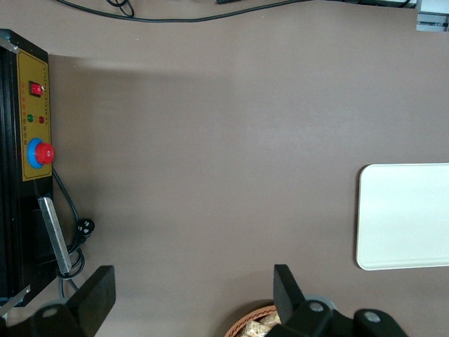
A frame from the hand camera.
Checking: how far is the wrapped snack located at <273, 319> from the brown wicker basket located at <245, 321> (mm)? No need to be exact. approximately 63 mm
